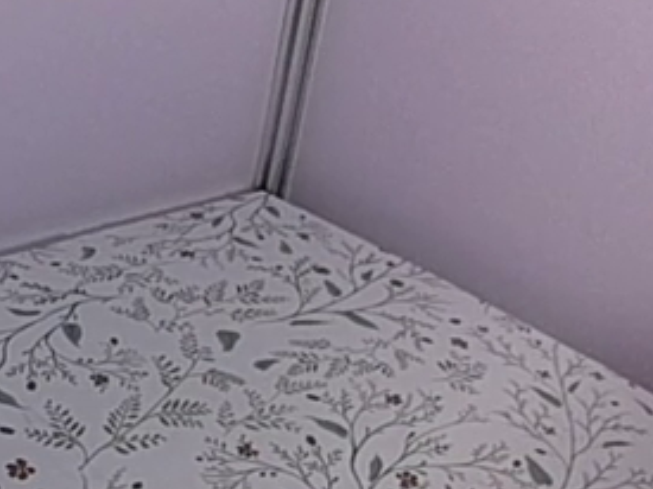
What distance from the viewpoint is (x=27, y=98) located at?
2.111 ft

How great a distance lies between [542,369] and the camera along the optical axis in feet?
2.27

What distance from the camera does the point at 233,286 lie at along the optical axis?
0.69 meters

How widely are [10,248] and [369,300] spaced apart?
0.32m

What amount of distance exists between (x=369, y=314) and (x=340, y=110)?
29.9cm

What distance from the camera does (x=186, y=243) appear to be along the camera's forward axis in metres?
0.75

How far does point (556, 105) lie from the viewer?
76.8cm

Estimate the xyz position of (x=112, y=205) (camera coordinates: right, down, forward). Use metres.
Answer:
(-0.207, -0.040, 0.771)

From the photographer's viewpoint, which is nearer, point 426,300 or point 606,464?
point 606,464

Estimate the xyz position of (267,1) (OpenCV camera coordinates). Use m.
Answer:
(-0.059, -0.265, 0.856)

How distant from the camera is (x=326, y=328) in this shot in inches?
26.04

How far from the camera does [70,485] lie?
425mm

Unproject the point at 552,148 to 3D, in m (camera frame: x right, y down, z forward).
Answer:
(0.224, -0.096, 0.781)

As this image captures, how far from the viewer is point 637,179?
2.413 ft

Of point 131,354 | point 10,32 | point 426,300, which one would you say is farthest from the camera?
point 426,300

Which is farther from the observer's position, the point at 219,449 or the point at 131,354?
the point at 131,354

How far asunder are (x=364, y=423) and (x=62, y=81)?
387mm

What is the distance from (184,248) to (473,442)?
327 mm

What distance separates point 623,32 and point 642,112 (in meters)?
0.08

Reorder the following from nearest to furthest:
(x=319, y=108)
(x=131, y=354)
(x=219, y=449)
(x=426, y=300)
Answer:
(x=219, y=449) → (x=131, y=354) → (x=426, y=300) → (x=319, y=108)

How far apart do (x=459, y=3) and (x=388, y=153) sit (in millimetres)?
184

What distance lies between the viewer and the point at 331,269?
2.532ft
